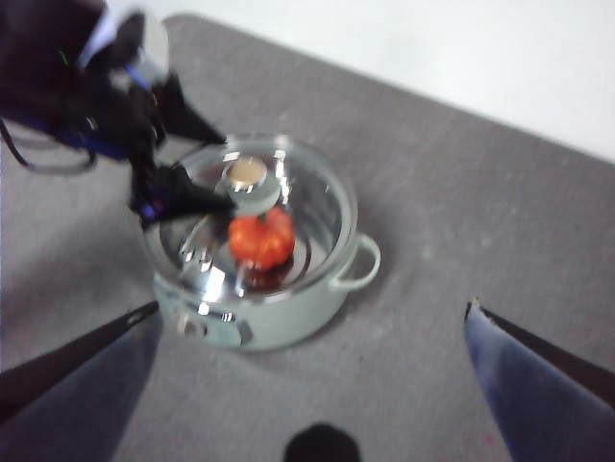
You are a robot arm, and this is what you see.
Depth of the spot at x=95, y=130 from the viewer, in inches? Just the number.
13.6
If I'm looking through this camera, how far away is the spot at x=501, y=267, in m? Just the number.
0.600
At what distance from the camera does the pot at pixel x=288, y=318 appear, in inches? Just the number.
17.9
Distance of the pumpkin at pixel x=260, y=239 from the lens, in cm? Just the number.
49.4
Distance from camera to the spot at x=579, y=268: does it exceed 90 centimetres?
No.
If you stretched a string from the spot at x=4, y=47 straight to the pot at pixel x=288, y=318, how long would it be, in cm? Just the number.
32.7
